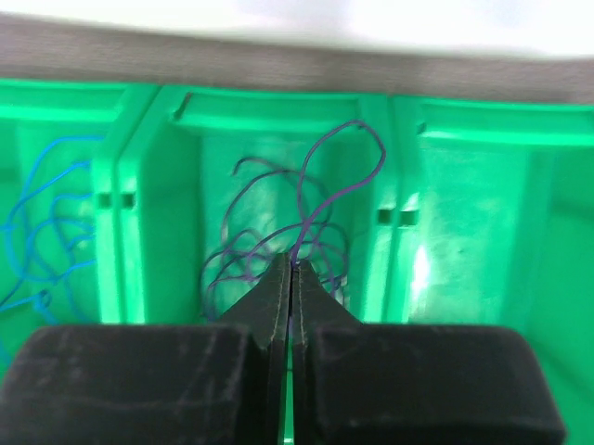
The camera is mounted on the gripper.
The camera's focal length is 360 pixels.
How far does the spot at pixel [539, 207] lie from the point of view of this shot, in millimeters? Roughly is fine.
217 millimeters
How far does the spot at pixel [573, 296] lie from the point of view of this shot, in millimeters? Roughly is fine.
193 millimeters
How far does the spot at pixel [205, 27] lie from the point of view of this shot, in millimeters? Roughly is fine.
208 millimeters
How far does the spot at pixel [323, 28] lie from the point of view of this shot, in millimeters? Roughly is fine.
205 millimeters
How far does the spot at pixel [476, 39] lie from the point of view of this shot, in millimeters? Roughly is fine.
204 millimeters
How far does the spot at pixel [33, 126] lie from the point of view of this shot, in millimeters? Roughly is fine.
226 millimeters
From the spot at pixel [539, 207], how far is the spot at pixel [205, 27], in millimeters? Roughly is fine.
225 millimeters
